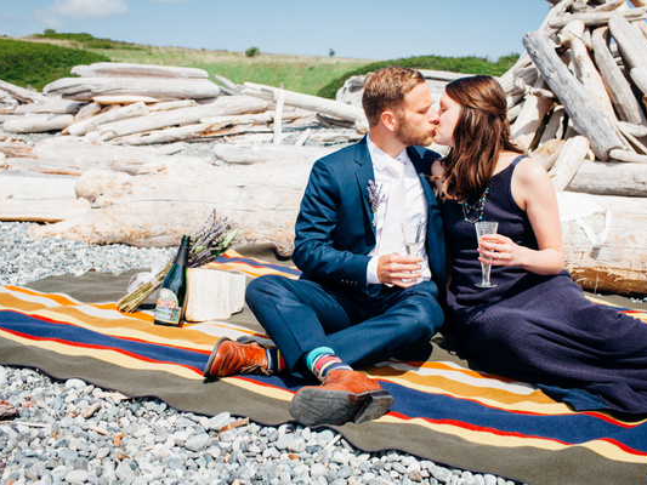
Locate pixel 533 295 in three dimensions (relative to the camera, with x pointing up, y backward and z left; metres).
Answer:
(-0.34, -3.30, -1.35)

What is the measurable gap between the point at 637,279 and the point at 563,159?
2.29 m

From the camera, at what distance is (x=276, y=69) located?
124ft

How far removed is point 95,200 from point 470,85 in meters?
5.00

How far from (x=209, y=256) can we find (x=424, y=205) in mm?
2045

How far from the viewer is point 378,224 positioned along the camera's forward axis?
3664mm

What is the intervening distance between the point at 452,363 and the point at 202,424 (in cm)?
174

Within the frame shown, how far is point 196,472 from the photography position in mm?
2435

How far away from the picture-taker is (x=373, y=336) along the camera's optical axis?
3.17 meters

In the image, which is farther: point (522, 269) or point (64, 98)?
point (64, 98)

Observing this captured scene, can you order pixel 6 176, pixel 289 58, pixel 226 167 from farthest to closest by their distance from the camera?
pixel 289 58 → pixel 6 176 → pixel 226 167

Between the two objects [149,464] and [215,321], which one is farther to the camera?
[215,321]

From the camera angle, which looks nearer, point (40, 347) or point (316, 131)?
point (40, 347)

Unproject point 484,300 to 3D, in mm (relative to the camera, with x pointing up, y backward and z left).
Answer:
(-387, -3450, -1084)

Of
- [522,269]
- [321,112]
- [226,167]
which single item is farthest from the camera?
[321,112]

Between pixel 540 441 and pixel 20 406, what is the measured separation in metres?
2.83

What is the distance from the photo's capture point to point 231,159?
9.86 metres

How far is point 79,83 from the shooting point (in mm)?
14557

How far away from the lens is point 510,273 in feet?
11.1

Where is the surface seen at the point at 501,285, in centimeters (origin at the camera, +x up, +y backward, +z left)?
(-28, -338, -118)

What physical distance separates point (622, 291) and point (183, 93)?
1318 cm

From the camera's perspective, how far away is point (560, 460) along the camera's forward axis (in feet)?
7.91

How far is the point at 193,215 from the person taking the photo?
250 inches
